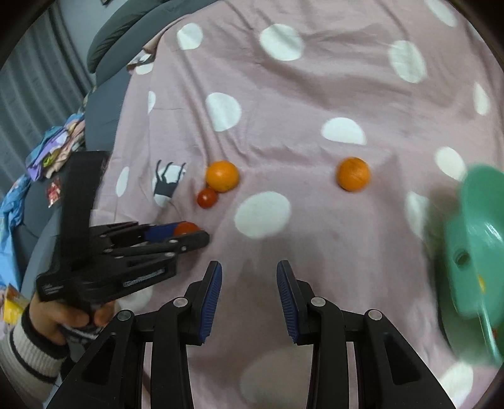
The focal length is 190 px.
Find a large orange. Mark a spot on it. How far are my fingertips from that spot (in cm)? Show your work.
Where the fingertips would meet: pixel (252, 269), depth ≈ 12.9 cm
Large orange: pixel (223, 175), depth ≈ 24.7 cm
Forward = object depth − fingertip depth = 24.7 − 12.9 = 11.8 cm
Right of the fingertips ≈ -3.7 cm
Down from the fingertips ≈ -8.9 cm
Straight-line distance = √(forward² + right² + down²) = √(11.8² + (-3.7)² + (-8.9)²) = 15.2 cm
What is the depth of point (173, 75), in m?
0.28
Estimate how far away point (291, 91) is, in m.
0.25
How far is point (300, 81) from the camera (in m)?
0.23
